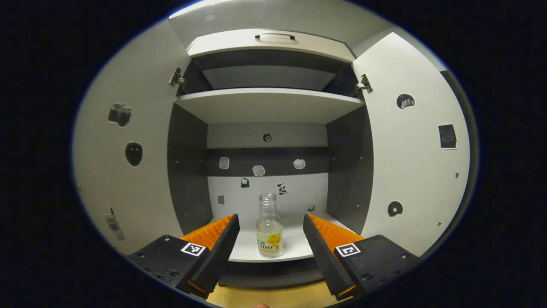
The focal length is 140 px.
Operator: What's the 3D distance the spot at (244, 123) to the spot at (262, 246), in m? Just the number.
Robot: 0.455
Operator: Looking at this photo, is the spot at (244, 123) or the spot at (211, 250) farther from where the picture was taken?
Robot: spot at (244, 123)
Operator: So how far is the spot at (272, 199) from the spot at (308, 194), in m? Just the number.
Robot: 0.306
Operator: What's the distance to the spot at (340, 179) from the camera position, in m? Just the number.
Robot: 0.434
